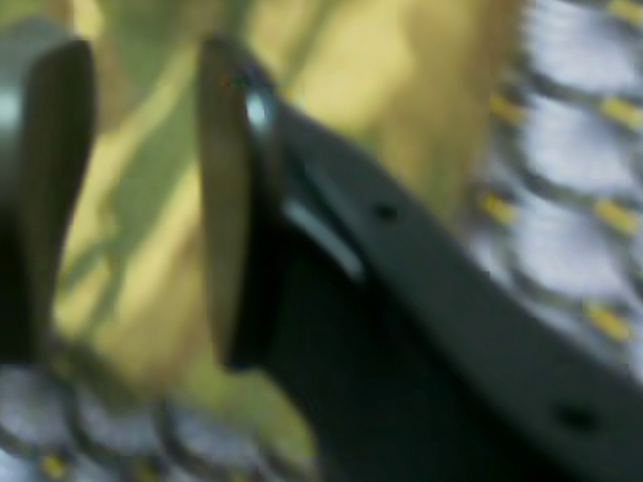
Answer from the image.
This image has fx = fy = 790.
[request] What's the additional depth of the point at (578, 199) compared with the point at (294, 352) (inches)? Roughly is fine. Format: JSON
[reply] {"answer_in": 5}
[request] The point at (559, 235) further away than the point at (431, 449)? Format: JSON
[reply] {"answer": true}
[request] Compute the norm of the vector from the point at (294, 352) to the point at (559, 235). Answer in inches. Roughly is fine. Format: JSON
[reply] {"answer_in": 6}
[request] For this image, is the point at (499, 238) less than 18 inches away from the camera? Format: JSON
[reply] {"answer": true}
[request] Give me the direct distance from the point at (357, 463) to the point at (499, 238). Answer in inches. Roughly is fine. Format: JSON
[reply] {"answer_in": 6}
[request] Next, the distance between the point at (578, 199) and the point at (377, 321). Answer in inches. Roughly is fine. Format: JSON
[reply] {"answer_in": 6}
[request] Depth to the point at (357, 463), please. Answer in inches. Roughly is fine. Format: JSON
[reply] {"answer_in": 3}
